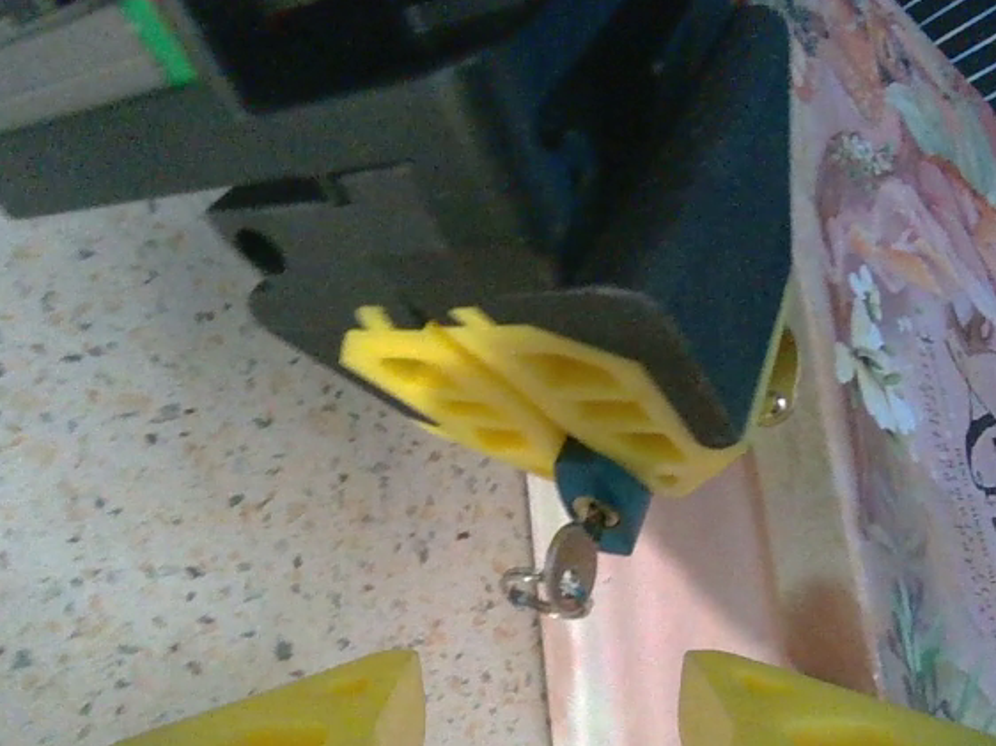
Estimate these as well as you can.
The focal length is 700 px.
- the pink picture-printed tin at pixel (929,348) separation from fingertips: 11.9 cm
- the small grey key at pixel (571,566) sideways correction: 0.3 cm to the right
- forward gap from the jaw tips along the approach axis to the padlock at pixel (606,497): 2.4 cm
- Cam view up-or-down from the gripper axis for the padlock at pixel (606,497): Up
- the small grey key at pixel (571,566) along-axis offset from the jaw tips: 1.9 cm
- sideways move to the padlock at pixel (606,497): 0.9 cm to the right
